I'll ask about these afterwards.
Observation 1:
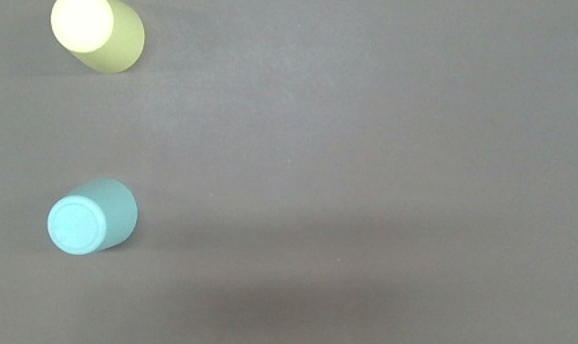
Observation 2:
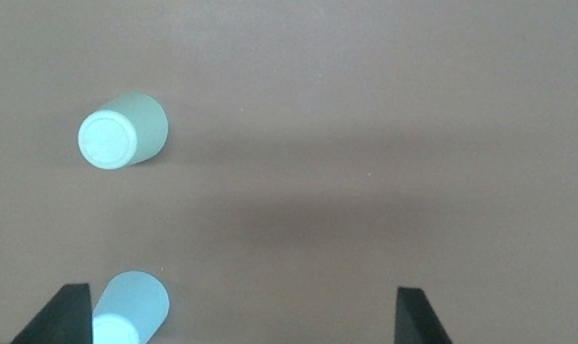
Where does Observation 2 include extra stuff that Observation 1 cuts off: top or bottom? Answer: bottom
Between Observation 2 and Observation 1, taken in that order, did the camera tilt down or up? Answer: up
